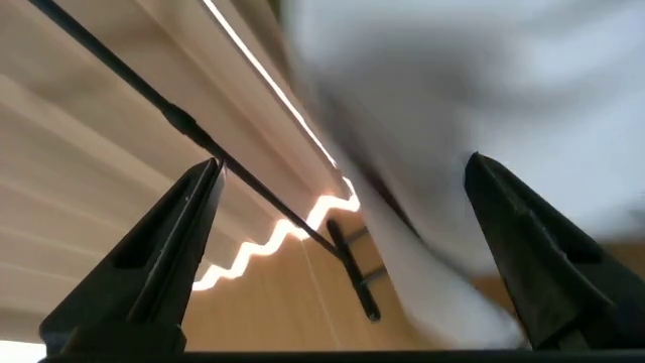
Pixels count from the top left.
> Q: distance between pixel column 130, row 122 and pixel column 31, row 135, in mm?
207
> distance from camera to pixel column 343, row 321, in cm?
109.9
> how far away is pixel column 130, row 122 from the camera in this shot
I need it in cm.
77.5
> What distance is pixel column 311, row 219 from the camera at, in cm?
131.4
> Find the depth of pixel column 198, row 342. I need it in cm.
130.7
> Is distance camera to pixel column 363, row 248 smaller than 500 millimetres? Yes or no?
no
